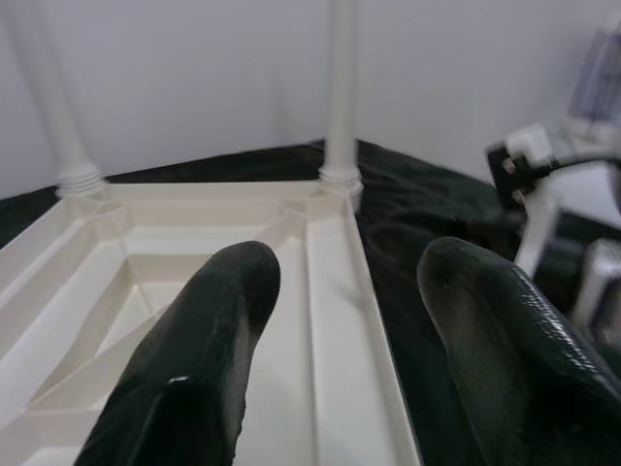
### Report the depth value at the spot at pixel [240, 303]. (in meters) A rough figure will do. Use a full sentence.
The spot at pixel [240, 303] is at a depth of 0.07m.

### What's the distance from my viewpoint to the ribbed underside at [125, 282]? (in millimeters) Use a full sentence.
The estimated depth of the ribbed underside at [125, 282] from the camera is 338mm.

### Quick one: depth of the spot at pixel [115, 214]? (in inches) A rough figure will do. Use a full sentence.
The estimated depth of the spot at pixel [115, 214] from the camera is 17in.

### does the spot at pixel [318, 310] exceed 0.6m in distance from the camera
No.

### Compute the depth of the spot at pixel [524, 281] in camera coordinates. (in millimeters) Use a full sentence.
The spot at pixel [524, 281] sits 72mm from the camera.

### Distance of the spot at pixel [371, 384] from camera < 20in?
Yes.

